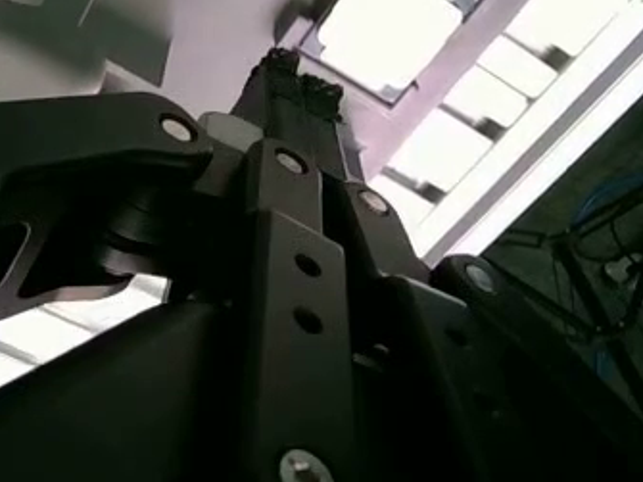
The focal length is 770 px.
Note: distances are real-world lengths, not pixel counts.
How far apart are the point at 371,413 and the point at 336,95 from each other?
0.095 m

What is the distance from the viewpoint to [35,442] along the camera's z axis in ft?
0.209

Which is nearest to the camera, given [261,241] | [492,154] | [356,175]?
[261,241]

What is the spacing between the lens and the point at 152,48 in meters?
0.286

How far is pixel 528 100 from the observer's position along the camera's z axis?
1.099 ft

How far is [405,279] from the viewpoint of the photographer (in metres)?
0.106

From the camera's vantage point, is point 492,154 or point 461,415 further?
point 492,154

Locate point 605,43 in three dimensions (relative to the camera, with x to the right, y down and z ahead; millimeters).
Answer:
(115, -81, 319)

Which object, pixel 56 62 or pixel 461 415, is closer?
pixel 461 415

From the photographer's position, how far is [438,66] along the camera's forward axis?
0.310 metres

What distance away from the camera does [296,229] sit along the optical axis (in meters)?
0.101

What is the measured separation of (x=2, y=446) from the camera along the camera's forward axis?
62mm

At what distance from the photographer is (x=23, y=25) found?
0.148 metres

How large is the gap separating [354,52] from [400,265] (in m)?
0.187

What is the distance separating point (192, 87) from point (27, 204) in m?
0.222

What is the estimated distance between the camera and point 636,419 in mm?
108

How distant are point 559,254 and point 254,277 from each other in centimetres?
130.7

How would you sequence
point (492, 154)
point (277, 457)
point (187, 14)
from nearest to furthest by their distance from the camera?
point (277, 457), point (187, 14), point (492, 154)

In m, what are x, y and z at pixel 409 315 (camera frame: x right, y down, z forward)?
(0.011, 0.009, 0.098)

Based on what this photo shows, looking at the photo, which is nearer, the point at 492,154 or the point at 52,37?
the point at 52,37

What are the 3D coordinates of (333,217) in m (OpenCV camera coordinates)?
(0.002, -0.004, 0.126)

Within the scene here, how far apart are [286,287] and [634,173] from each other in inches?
56.65

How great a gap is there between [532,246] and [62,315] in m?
1.102
